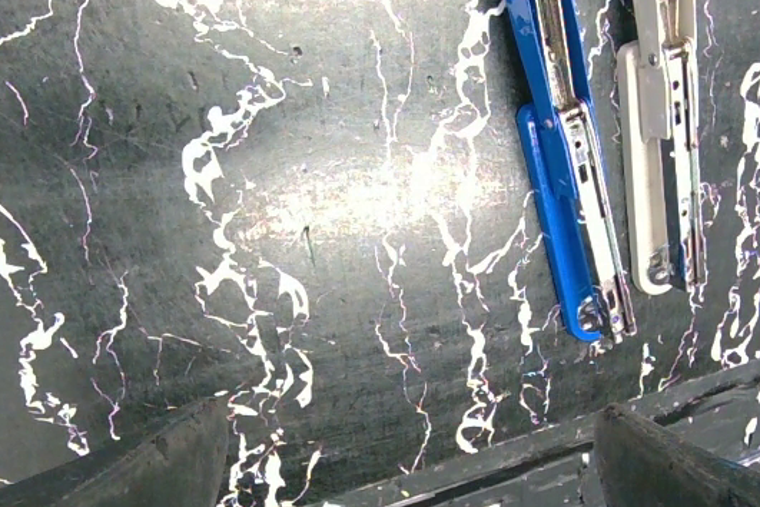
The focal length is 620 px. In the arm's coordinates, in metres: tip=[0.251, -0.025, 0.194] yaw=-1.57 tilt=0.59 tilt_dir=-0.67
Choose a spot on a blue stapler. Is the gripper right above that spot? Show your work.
Blue stapler: at (561, 151)
Spot straight below the gripper: (272, 234)
Error right in the picture ~ 0.142 m
Error up in the picture ~ 0.035 m
Picture right, in the arm's axes = (cos(yaw), sin(yaw)) = (cos(-1.57), sin(-1.57)) = (0.001, -1.000)
Picture up, in the arm's axes = (-sin(yaw), cos(yaw)) = (1.000, 0.001)
Move = error right * picture right + error up * picture up = 0.142 * (0.001, -1.000) + 0.035 * (1.000, 0.001) = (0.035, -0.142) m
Goal = tip + move = (0.251, -0.025) + (0.035, -0.142) = (0.286, -0.167) m
Distance to move = sqrt(0.035**2 + (-0.142)**2) = 0.146 m
Lined up (within 0.02 m)? 0.146 >= 0.02, so no
